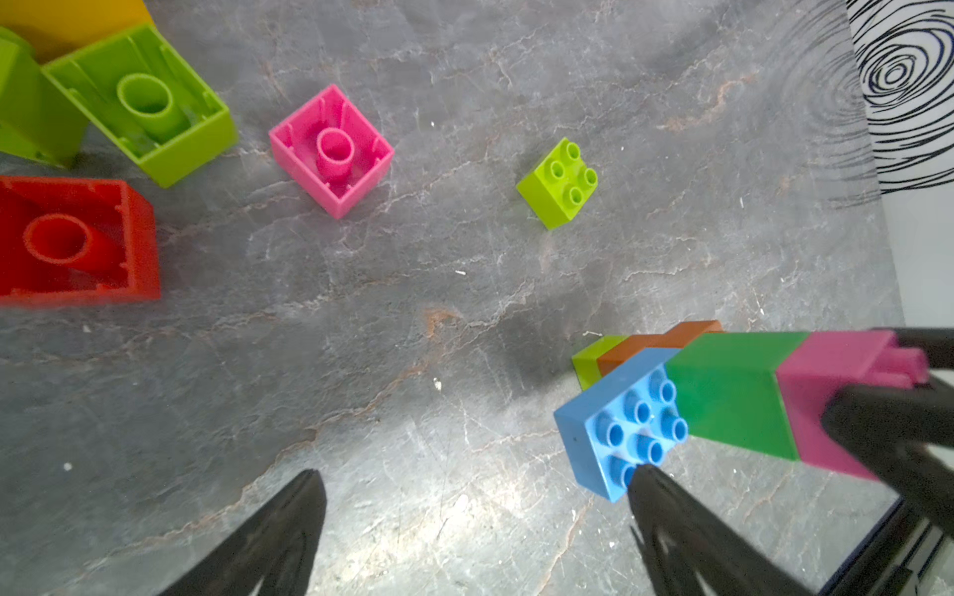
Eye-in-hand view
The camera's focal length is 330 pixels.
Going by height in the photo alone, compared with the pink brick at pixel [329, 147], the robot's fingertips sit lower.
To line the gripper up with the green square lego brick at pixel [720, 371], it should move 9.0 cm right and 1.1 cm up.
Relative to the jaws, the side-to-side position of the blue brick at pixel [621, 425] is 5.6 cm right.
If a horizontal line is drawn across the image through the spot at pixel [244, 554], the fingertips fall above it.
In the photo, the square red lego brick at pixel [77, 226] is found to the left of the gripper.
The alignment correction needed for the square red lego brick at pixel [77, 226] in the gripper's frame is 11.3 cm left and 6.3 cm up.
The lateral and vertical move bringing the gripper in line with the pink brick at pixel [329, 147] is 5.7 cm left and 7.9 cm up.
